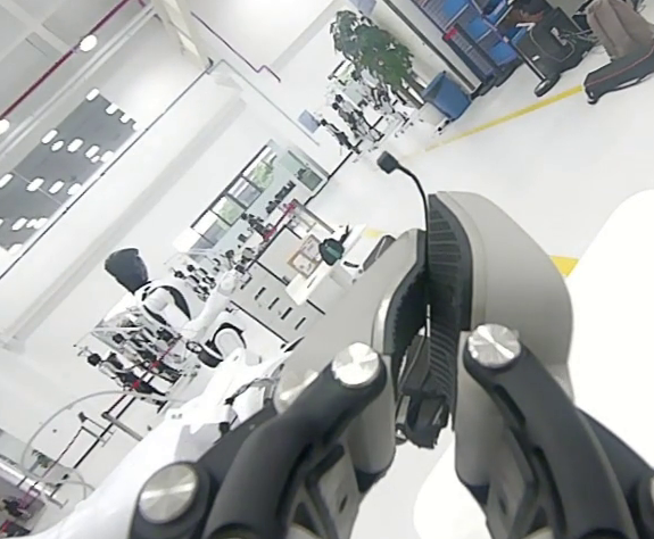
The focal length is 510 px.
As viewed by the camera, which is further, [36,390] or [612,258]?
[36,390]

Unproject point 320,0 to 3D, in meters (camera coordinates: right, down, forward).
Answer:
(-0.051, -3.980, 7.253)

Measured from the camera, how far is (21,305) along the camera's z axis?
297.17 inches

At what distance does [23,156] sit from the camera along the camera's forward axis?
25.405 feet

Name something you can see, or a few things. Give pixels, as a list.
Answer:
- tie (413,182)

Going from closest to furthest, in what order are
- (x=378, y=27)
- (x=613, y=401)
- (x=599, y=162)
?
1. (x=613, y=401)
2. (x=599, y=162)
3. (x=378, y=27)

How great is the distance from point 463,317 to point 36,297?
8330mm

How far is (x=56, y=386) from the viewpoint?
7523 millimetres

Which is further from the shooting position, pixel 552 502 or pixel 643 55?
pixel 643 55

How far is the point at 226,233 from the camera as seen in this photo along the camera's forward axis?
7339 millimetres

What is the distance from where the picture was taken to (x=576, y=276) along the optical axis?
0.716 m

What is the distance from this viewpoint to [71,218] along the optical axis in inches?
299.54

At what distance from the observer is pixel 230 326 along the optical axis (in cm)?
322.2

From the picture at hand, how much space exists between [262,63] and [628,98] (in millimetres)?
6005

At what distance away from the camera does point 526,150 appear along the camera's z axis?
3.265m

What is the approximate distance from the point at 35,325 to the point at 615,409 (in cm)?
808.7

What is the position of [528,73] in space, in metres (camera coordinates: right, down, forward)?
(1.941, -1.891, 4.429)

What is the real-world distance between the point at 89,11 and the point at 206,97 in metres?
1.947
